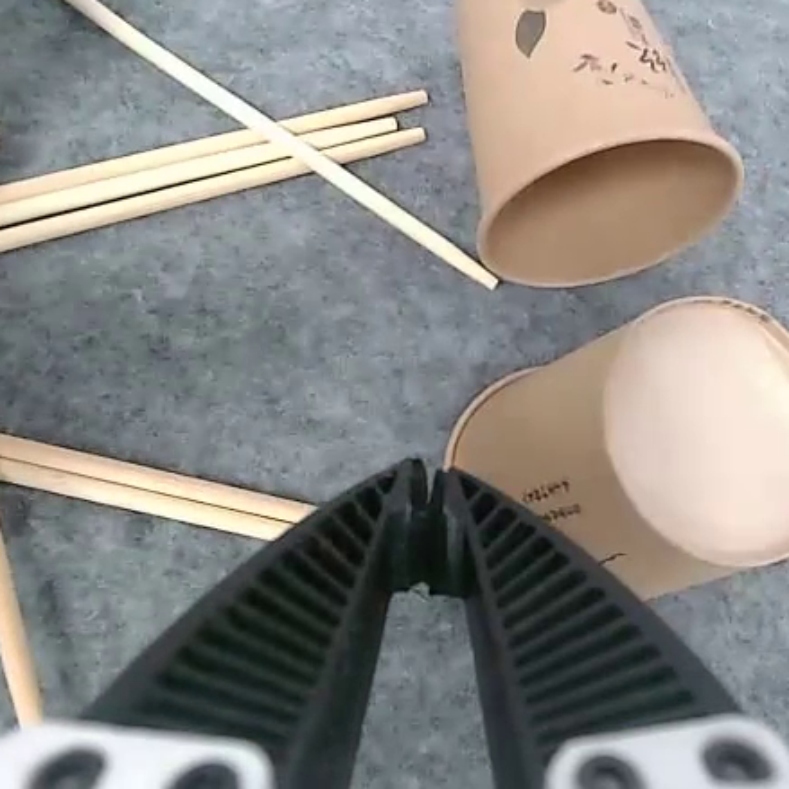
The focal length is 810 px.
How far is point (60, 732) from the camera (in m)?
0.07
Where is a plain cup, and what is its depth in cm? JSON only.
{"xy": [674, 468], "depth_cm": 15.2}
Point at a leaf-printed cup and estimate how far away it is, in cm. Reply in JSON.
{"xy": [593, 106], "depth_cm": 20.0}
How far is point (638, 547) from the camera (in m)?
0.15
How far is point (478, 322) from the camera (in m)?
0.24
